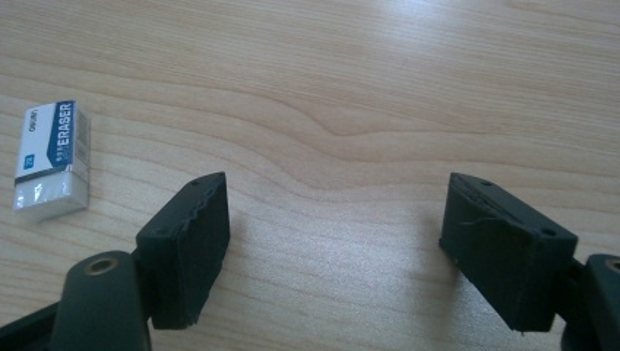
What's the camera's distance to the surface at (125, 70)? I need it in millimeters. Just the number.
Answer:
143
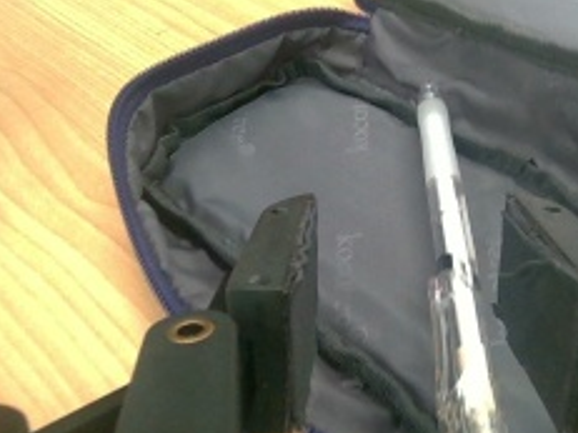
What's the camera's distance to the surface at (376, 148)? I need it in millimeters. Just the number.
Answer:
208
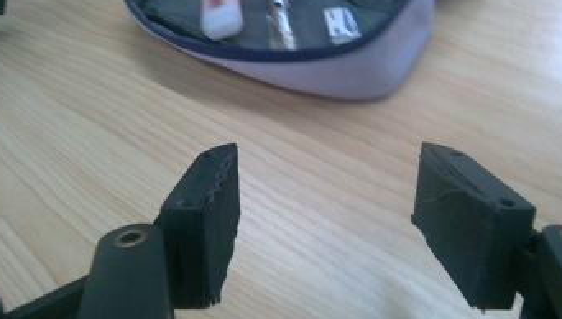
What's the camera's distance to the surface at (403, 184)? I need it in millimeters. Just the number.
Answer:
159
